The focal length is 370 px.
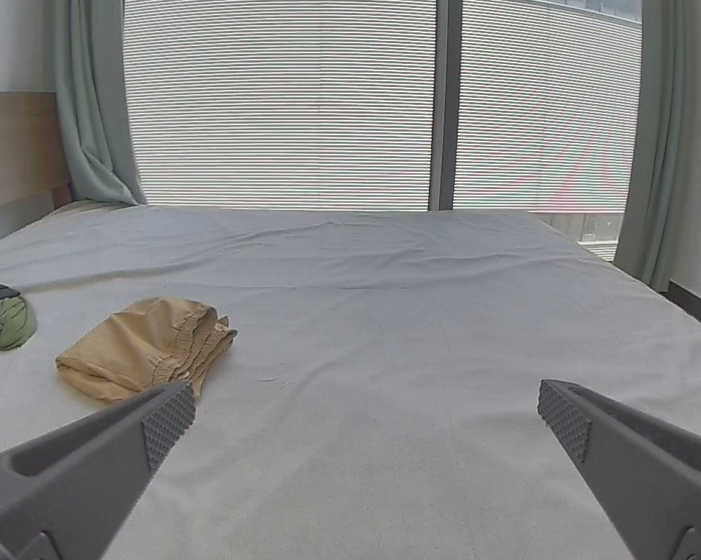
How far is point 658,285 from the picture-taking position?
1441mm

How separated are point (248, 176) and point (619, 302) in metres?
1.364

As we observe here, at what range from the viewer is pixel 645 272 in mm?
1463

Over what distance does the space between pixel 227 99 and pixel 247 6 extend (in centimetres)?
39.4

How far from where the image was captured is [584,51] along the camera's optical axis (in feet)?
3.973

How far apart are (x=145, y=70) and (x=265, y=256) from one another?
1033 millimetres

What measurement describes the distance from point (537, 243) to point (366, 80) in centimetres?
91.3

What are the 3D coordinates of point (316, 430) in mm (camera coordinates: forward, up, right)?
(467, -190, -43)

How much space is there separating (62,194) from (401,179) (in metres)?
1.473

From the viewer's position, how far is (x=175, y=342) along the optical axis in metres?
0.549

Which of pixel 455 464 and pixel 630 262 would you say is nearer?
pixel 455 464

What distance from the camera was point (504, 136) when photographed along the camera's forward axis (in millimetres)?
1383

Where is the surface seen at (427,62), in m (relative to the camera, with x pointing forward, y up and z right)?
(1.352, 0.888, 0.323)

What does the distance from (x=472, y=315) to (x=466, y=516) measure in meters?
0.426

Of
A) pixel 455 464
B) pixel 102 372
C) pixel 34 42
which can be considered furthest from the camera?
pixel 34 42

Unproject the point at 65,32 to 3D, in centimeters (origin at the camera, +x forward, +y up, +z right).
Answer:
(102.2, 89.0, -113.7)

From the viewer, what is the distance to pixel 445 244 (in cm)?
109.1

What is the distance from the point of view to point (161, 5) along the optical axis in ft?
3.790

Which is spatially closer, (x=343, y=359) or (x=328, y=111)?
(x=343, y=359)

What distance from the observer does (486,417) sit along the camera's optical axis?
47.5cm

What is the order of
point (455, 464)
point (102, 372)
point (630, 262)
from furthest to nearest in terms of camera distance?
1. point (630, 262)
2. point (102, 372)
3. point (455, 464)

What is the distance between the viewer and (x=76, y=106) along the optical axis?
3.806 ft

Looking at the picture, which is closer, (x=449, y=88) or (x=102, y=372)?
(x=102, y=372)
